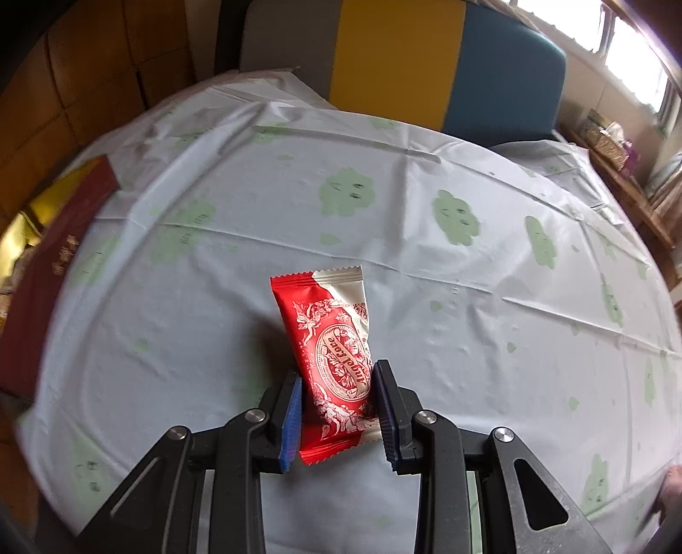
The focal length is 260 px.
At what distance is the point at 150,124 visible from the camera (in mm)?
308

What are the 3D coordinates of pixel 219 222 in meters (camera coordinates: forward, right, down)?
(0.175, -0.088, -0.056)

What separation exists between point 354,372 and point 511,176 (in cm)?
31.6

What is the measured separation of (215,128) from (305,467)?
369 millimetres

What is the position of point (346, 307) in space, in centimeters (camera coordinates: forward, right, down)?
(12.3, 0.3, 0.5)

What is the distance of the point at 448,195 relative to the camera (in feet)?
0.695

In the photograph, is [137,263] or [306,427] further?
[137,263]

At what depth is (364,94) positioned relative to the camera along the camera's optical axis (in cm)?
64.4

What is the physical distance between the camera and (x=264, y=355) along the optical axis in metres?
0.130

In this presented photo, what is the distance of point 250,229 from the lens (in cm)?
17.3

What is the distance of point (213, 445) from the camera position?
67 millimetres

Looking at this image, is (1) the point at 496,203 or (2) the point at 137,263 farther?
(1) the point at 496,203

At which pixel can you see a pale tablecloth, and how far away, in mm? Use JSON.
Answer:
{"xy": [426, 298], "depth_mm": 156}

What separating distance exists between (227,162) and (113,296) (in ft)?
0.541

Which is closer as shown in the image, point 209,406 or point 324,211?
point 209,406

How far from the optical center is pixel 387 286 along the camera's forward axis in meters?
0.158

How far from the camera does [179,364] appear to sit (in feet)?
0.399

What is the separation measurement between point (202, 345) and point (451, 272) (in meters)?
0.163
